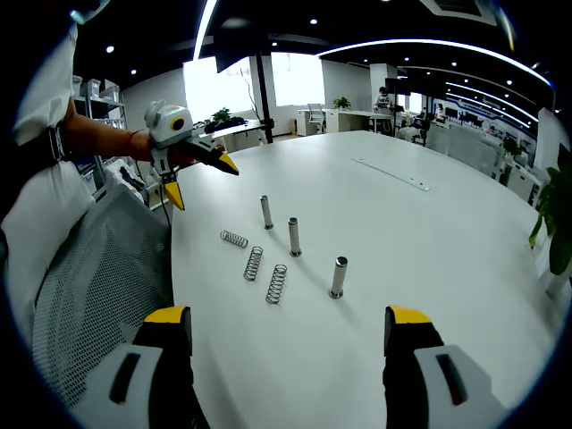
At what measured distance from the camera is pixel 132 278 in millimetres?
195

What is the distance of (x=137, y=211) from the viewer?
0.28m

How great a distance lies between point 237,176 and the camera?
548mm

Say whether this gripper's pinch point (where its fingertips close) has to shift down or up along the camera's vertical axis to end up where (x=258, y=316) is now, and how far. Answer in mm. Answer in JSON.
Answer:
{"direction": "down", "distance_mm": 45}

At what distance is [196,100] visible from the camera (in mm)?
3317

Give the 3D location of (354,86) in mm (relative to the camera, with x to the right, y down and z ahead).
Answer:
(2149, -4486, 4798)

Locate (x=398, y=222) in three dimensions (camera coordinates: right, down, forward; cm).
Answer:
(19.9, 0.1, 30.5)

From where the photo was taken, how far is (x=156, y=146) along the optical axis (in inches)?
9.72

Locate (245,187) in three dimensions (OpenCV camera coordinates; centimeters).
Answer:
(-11.4, -8.9, 47.3)

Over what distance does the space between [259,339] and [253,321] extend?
0.02 meters

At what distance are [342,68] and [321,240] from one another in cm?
659.4

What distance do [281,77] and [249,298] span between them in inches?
216.05

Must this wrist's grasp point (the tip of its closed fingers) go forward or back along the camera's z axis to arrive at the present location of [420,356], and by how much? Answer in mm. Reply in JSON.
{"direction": "back", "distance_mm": 76}

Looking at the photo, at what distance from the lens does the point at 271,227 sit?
12.68 inches

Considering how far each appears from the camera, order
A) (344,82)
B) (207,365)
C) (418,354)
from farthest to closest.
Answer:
(344,82) → (207,365) → (418,354)

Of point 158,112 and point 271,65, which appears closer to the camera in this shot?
point 158,112

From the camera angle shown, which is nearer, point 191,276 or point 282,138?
point 191,276

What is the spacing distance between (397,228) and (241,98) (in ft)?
15.68

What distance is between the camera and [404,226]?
0.29 m

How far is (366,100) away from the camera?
526.7 cm

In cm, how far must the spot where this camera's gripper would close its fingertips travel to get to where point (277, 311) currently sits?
8.2

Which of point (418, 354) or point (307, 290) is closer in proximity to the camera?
point (418, 354)

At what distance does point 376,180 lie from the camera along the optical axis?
0.45m

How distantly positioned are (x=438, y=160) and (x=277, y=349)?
3.010ft

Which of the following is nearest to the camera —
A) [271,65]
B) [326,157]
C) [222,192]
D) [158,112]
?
[158,112]

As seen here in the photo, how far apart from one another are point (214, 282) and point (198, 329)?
2.83 inches

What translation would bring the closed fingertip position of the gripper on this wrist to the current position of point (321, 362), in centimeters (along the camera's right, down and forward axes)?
(2.6, 7.3, 1.6)
